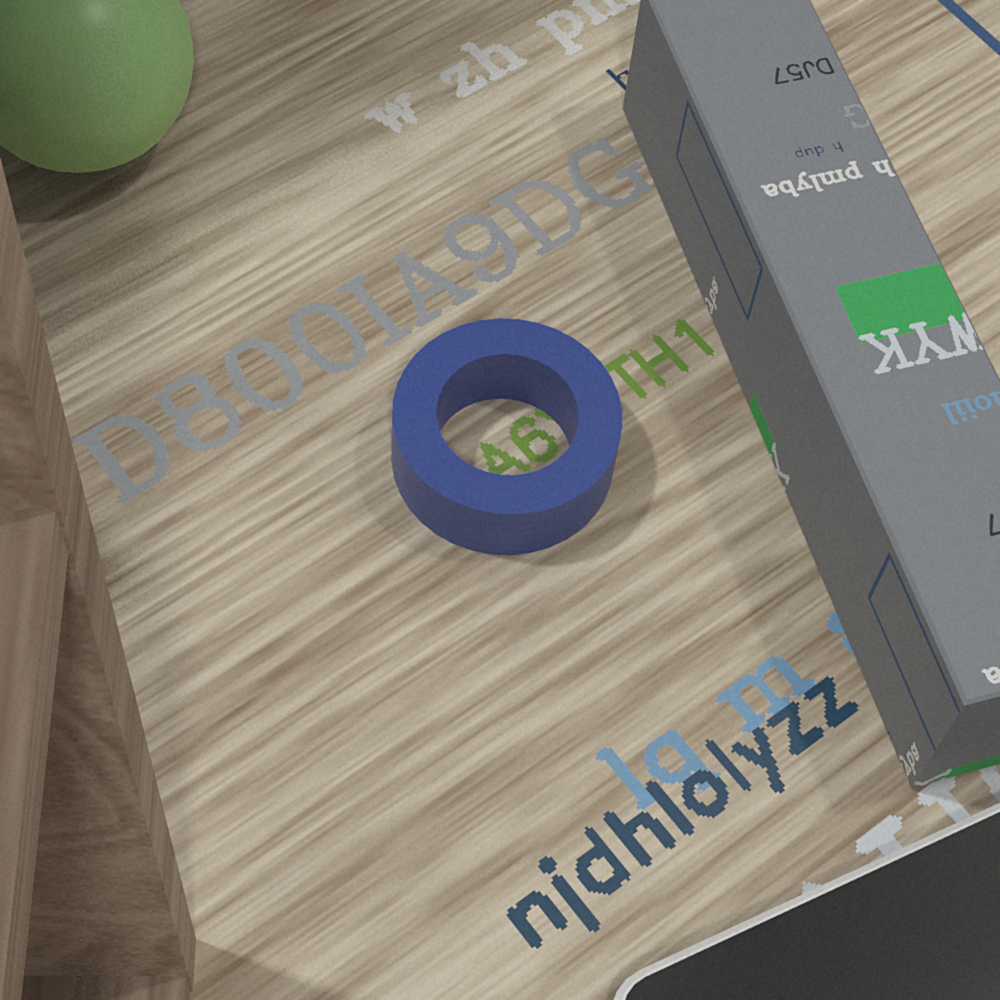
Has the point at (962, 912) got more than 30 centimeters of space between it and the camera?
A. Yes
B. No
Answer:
A.
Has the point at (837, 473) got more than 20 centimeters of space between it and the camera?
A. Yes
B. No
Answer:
A.
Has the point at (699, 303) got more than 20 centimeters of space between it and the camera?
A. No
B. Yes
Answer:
B.
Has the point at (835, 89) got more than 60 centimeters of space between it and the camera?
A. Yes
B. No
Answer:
B.
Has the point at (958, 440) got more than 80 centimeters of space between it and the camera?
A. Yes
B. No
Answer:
B.
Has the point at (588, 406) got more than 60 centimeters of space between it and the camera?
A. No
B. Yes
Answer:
A.
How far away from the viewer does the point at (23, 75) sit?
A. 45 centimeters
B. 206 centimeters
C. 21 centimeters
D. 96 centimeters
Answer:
A.
